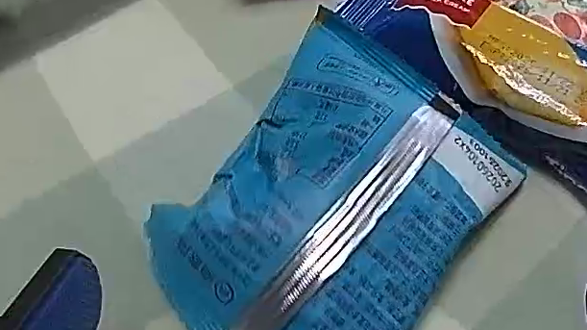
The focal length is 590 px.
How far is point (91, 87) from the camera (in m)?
0.21
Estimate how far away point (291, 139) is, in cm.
17.8
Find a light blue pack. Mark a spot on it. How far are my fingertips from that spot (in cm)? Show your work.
Where the fingertips would meet: pixel (342, 241), depth ~ 13.1 cm
Light blue pack: pixel (314, 251), depth ~ 15.7 cm
Forward = object depth - fingertip depth = 15.7 - 13.1 = 2.6 cm
Right of the fingertips ~ -0.8 cm
Down from the fingertips ~ 1.0 cm
Straight-line distance = sqrt(forward**2 + right**2 + down**2) = sqrt(2.6**2 + (-0.8)**2 + 1.0**2) = 2.9 cm
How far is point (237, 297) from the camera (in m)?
0.15
